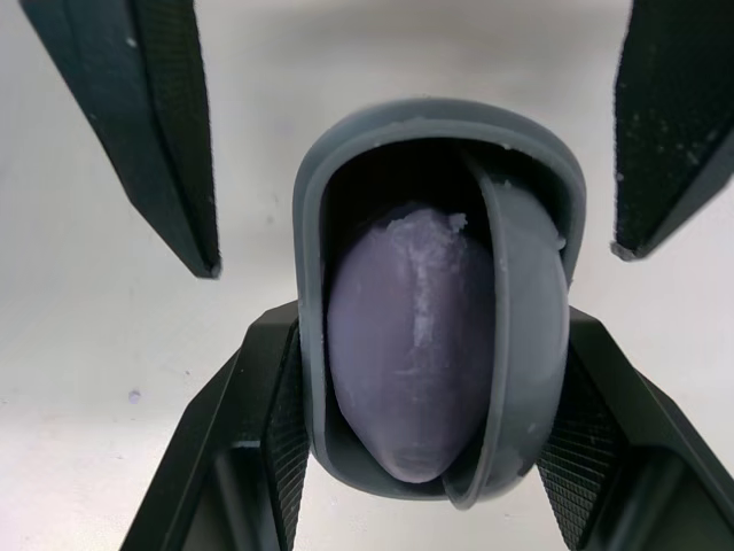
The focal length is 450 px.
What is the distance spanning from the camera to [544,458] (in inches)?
2.94

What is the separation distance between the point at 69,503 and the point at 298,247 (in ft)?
0.476

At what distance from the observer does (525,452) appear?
0.062 m

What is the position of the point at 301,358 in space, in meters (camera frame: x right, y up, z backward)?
(-0.011, -0.013, -0.070)

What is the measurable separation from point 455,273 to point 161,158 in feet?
0.139

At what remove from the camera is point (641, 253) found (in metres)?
0.065

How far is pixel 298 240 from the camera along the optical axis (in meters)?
0.062

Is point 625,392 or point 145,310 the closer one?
point 625,392

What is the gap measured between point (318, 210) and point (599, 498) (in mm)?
54

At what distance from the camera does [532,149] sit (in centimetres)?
6.0

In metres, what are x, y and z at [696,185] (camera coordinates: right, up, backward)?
(0.049, 0.014, -0.067)

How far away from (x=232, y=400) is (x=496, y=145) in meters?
0.050

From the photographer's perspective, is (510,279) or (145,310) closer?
(510,279)

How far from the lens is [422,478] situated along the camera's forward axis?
0.221 feet

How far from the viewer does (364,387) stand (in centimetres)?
6.1

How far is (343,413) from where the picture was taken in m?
0.068

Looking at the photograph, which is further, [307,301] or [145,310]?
[145,310]

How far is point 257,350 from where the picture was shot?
2.60 inches

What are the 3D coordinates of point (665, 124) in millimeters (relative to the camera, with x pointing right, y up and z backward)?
(45, 23, -68)
